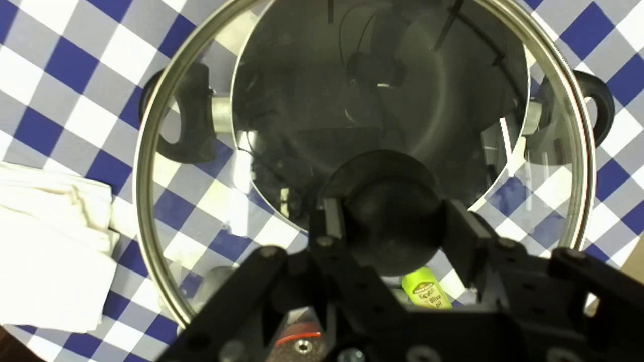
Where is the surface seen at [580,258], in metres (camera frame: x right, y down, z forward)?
(0.081, 0.024, 0.116)

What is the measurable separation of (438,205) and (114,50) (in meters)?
0.37

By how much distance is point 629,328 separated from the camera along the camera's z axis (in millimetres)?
99

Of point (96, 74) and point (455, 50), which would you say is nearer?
point (455, 50)

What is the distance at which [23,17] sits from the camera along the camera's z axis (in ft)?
1.18

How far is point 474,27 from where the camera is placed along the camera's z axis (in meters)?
0.19

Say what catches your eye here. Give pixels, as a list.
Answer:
- bottle (425,289)

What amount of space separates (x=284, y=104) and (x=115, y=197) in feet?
1.07

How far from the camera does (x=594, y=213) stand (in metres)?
0.47

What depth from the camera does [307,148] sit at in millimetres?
210

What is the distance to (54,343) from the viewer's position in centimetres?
51.7

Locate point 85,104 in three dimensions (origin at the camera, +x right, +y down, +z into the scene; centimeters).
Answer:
(-25.2, -8.3, 39.1)

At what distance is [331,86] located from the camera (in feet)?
0.66

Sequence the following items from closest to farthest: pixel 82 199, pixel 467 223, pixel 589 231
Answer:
pixel 467 223, pixel 82 199, pixel 589 231

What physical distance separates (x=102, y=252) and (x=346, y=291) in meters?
0.44

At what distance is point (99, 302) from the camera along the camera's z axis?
0.47m

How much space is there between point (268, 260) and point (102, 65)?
366 millimetres
